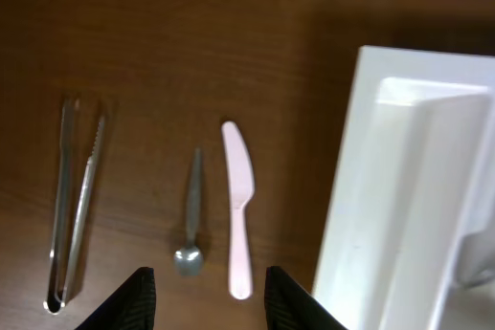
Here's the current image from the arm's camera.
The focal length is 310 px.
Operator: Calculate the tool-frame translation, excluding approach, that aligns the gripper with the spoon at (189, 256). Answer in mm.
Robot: 23 to the left, 137 down
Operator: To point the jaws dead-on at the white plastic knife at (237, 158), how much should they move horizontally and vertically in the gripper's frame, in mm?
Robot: 24 to the right, 43 down
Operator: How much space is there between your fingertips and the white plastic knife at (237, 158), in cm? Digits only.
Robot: 20.1
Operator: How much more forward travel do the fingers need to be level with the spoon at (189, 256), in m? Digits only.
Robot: 0.169
